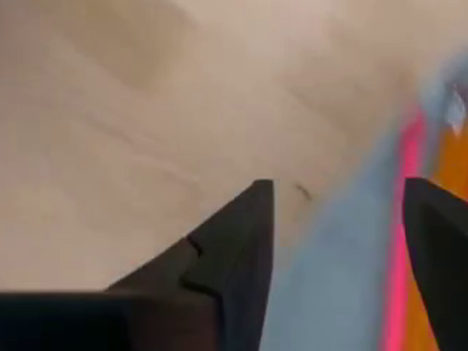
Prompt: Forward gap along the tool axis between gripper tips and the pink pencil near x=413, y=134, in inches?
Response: 4.0

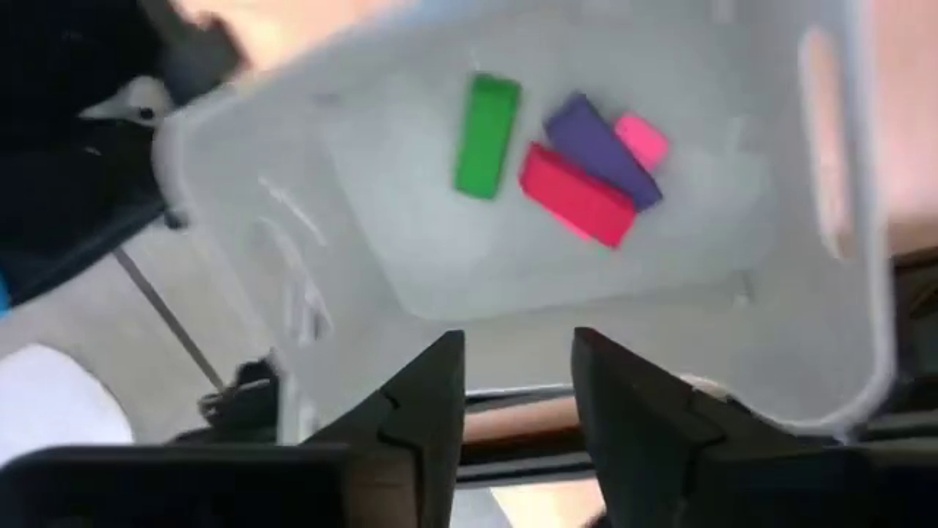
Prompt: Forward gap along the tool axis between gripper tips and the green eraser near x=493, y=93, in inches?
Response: 4.0

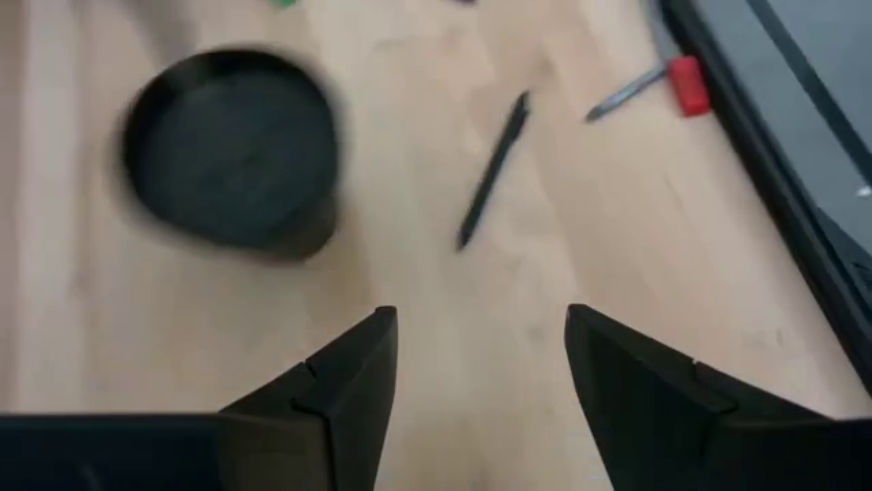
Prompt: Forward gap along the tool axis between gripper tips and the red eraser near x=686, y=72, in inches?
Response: 11.3

